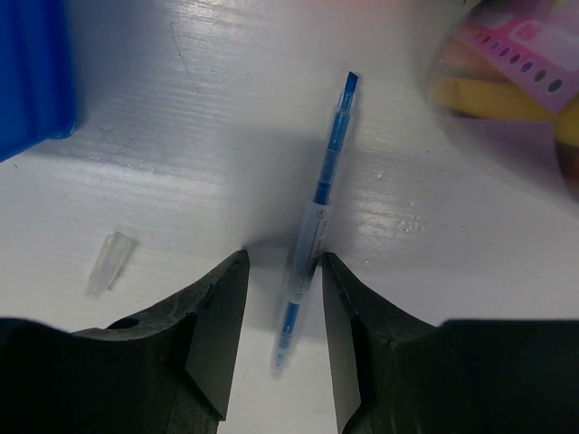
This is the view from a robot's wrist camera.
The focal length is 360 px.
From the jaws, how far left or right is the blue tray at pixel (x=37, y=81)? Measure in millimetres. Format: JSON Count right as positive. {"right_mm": -69}
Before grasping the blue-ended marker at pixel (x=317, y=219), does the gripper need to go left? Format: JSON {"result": false}
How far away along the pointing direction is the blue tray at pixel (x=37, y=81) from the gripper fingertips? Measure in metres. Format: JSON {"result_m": 0.012}
